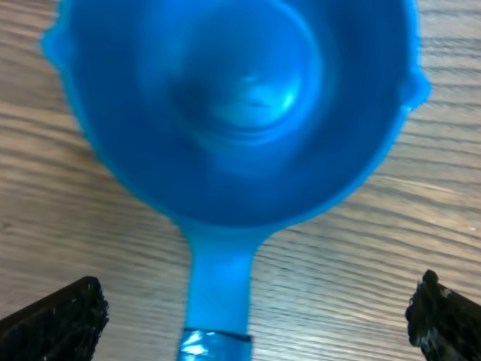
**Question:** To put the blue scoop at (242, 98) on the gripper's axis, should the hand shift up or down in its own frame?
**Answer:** up

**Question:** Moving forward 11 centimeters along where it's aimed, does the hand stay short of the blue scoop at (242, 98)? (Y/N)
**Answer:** N

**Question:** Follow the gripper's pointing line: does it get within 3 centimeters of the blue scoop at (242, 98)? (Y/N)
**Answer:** N

